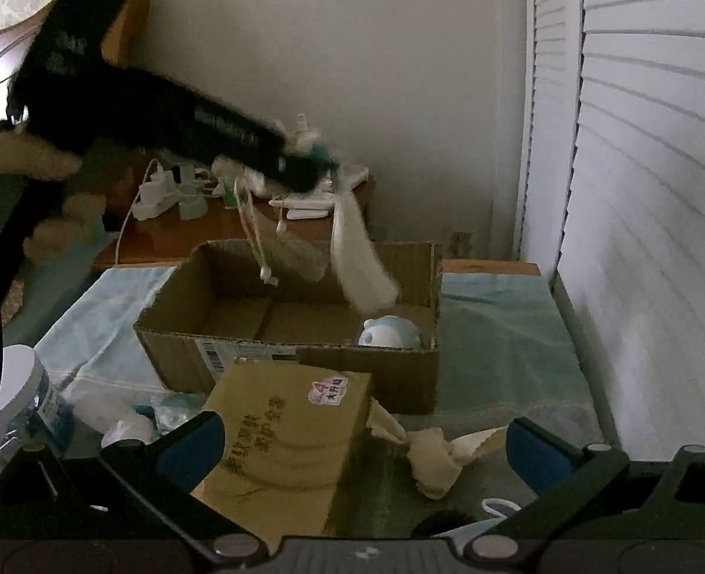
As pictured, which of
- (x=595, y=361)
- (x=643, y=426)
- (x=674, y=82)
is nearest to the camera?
(x=674, y=82)

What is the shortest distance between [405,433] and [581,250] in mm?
271

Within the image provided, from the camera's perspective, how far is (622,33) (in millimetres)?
253

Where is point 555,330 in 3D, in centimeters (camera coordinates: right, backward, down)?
(18.2, -36.3, 3.8)

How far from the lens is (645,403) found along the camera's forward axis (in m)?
0.234

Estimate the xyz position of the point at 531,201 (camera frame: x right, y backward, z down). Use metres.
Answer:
(0.348, -0.801, -0.173)

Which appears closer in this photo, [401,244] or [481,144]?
[401,244]

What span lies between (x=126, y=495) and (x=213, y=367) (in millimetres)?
242

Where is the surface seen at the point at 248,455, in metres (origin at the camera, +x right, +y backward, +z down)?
(-0.054, -0.207, 0.085)

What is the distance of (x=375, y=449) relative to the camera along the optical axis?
0.894ft

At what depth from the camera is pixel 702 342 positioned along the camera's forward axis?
0.572 ft

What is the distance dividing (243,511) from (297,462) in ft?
0.122

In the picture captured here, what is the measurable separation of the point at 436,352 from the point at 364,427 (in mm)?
64

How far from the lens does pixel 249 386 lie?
0.830 feet

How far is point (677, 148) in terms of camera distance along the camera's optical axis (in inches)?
7.84

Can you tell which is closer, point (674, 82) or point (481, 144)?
point (674, 82)

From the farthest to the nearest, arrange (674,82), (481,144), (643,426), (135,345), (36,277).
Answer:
1. (481,144)
2. (36,277)
3. (135,345)
4. (643,426)
5. (674,82)

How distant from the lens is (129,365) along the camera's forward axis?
14.66 inches

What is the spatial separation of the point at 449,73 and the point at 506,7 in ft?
0.632

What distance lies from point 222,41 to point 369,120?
388 millimetres

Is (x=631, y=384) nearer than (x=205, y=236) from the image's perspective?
Yes

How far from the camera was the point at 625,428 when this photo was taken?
25.7 cm

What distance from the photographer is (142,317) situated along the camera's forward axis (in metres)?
0.309
